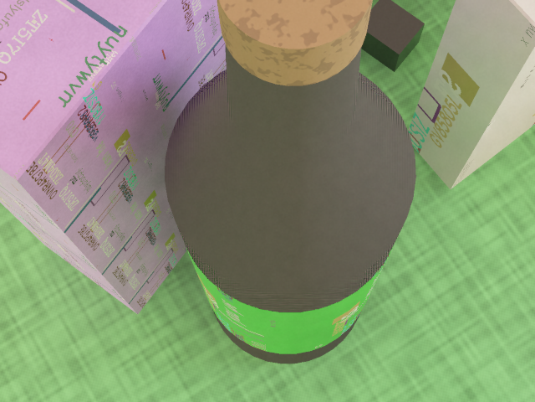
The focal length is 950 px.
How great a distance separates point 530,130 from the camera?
0.485 metres

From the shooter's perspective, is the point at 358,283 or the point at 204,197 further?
the point at 358,283

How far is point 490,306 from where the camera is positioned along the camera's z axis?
0.460 meters

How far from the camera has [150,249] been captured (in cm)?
40.7

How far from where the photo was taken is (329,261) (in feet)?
0.873

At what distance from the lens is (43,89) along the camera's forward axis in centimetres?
25.7

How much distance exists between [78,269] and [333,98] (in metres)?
0.285

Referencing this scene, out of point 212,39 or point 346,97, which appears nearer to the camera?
point 346,97

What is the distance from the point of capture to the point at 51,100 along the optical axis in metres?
0.256

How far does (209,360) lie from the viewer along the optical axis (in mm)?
455

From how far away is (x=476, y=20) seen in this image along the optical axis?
0.340 meters

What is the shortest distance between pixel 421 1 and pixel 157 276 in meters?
0.204

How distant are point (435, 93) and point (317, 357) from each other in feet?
0.448

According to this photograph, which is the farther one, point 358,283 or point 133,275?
point 133,275

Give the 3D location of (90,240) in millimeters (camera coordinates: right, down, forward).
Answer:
(-62, 14, 332)

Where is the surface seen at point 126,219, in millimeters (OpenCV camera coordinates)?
(-53, 7, 353)

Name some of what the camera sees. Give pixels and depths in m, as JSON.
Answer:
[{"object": "block", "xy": [391, 33], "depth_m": 0.477}]

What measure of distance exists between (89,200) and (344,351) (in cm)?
19.0
